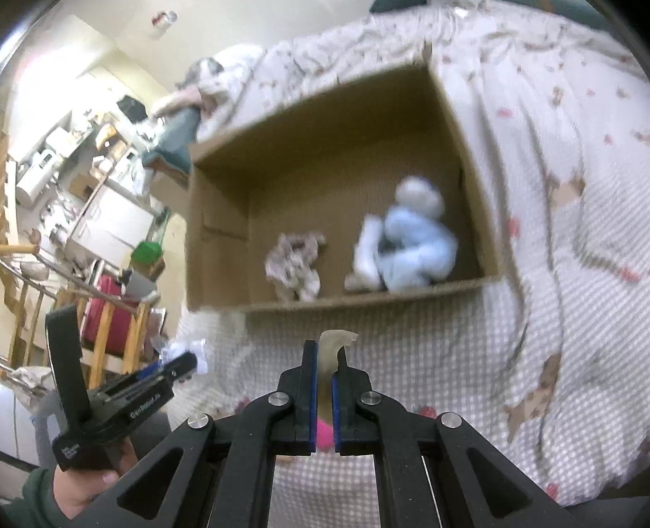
Q1. Calculate the distance from pixel column 171, row 229 to pixel column 440, row 207. Answer in cm.
A1. About 234cm.

Q2. Assess if pixel column 440, row 207 is at a larger distance from the camera than pixel column 135, row 206. True or false?
A2. False.

Q3. So how much further back is pixel column 166, row 269 than pixel column 197, row 233, then, in cm?
A3. About 142cm.

Q4. Which has the lower depth value, pixel column 314, row 130 or pixel column 145, row 346?
A4. Pixel column 314, row 130.

Q5. From the camera, how far is pixel column 171, row 229, in cm?
A5. About 200cm.

Q6. Let me check the distance from pixel column 166, row 269 to pixel column 135, row 206. Answer in cm.
A6. About 123cm.

Q7. What is the direct line distance between pixel column 145, row 346 and pixel column 314, row 130, in cm?
A7. About 161cm.

